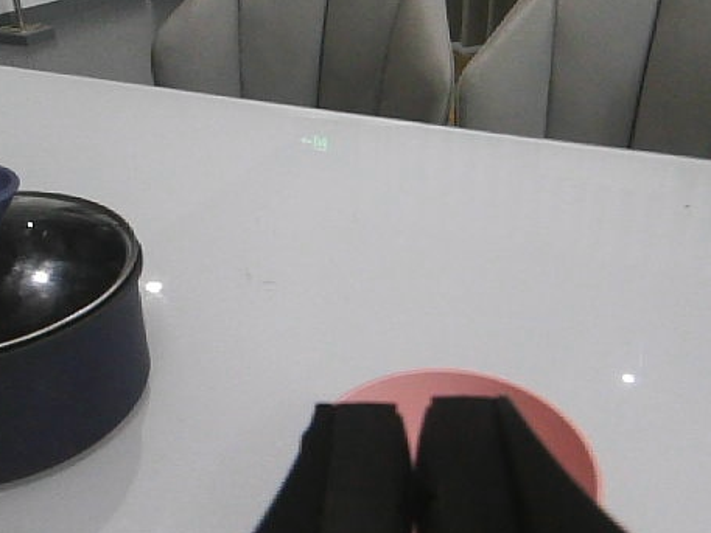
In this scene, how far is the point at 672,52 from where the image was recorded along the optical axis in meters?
1.051

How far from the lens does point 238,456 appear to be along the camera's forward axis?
43.5cm

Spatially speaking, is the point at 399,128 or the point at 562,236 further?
the point at 399,128

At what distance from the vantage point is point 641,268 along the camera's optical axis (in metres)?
0.615

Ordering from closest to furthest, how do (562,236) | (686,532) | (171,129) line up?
(686,532), (562,236), (171,129)

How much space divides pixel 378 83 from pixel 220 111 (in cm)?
32.5

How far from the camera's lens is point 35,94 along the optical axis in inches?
39.20

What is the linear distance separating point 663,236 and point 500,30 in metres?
0.538

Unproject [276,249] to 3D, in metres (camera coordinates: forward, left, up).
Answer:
(0.643, 0.066, 0.014)

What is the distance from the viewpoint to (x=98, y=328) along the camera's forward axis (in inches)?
16.11

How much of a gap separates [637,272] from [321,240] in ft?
0.862

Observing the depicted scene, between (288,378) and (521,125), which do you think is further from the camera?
(521,125)

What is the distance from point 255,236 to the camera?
2.173 ft

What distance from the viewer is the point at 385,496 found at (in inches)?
3.60

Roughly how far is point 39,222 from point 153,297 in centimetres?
12.9

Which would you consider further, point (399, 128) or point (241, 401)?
point (399, 128)

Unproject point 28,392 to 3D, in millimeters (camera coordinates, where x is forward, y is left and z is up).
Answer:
(395, 162, -62)

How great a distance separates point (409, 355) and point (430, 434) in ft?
1.355

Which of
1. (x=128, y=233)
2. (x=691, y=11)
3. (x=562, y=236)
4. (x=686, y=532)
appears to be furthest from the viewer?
(x=691, y=11)

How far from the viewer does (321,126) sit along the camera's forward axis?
2.966ft

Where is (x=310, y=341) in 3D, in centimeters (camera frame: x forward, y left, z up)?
(53.0, 3.1, -5.1)

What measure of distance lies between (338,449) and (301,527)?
0.054 ft

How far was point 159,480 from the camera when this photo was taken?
421 millimetres
